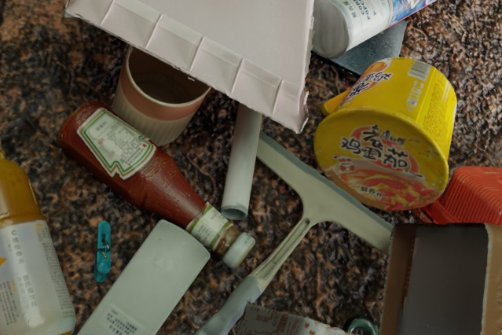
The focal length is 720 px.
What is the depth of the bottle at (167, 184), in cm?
66.8
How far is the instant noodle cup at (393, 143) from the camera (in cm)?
74.9
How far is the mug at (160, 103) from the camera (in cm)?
70.0
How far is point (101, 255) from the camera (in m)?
0.650
